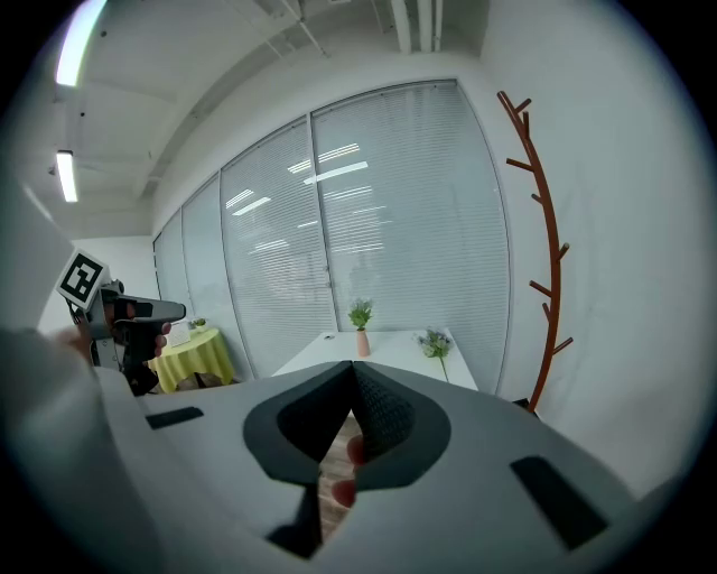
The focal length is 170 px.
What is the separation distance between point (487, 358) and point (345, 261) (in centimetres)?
109.5

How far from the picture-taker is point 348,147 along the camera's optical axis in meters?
0.920

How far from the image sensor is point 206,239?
1429 mm

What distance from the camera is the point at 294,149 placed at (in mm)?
1014

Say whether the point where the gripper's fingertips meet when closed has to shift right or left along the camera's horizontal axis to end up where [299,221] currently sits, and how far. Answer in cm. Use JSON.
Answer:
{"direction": "left", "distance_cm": 38.4}

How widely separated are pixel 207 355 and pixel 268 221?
1.354m

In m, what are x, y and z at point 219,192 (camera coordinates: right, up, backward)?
(-1.378, 0.902, -1.288)

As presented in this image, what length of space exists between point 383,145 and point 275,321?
1479 millimetres

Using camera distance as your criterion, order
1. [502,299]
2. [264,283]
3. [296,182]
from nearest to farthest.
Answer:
[502,299], [296,182], [264,283]

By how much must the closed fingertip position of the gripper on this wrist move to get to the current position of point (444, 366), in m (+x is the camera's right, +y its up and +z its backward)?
(0.346, -0.273, -0.474)

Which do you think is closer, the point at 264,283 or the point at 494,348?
the point at 494,348

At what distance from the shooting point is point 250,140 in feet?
3.643

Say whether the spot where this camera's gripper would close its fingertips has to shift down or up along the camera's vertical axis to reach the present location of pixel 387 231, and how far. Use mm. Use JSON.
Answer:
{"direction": "up", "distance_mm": 348}

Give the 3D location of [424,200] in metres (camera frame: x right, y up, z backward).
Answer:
(0.372, 0.461, -0.854)

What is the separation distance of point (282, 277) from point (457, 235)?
1173 mm

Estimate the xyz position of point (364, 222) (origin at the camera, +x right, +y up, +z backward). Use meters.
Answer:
(0.043, 0.358, -0.971)

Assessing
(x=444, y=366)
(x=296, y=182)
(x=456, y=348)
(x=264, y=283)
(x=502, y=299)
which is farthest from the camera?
(x=264, y=283)

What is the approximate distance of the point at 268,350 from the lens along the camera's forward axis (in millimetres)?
1368

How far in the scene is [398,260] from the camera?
0.948 m

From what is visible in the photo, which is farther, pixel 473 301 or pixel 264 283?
pixel 264 283

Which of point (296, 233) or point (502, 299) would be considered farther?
point (296, 233)

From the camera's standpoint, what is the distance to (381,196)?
3.016 feet

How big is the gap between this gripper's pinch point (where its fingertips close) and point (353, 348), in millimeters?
806

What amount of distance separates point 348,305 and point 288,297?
0.471 meters

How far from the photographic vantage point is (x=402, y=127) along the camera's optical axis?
804 mm

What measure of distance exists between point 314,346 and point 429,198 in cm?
106.1

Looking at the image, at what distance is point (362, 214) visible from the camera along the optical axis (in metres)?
0.968
